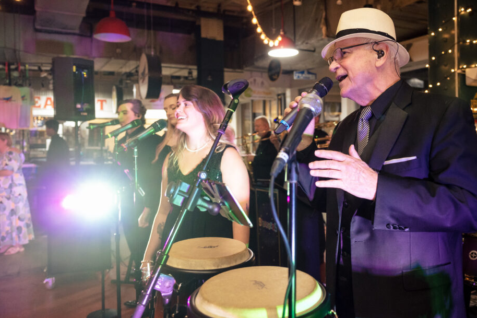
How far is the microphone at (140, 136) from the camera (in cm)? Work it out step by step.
Edge pixels: (118, 152), (166, 120)
True span parallel to the image plane ≈ 41.5 cm
Span in pixels = sqrt((166 - 118)^2 + (152 - 120)^2) = 58 px
Focal length ≈ 370 px
Distance = focal length * true span / span in pixels = 370 * 41.5 / 58 = 264.7 cm
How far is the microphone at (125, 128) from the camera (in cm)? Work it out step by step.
Edge pixels: (105, 137), (141, 120)
True span parallel to the image plane ≈ 32.3 cm
Span in pixels = sqrt((141 - 105)^2 + (137 - 120)^2) = 40 px
Distance = focal length * true span / span in pixels = 370 * 32.3 / 40 = 298.8 cm
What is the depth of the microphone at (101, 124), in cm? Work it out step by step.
Edge pixels: (86, 127), (119, 121)
True span parallel to the image plane ≈ 31.2 cm
Span in pixels = sqrt((119 - 86)^2 + (127 - 121)^2) = 34 px
Distance = focal length * true span / span in pixels = 370 * 31.2 / 34 = 339.5 cm
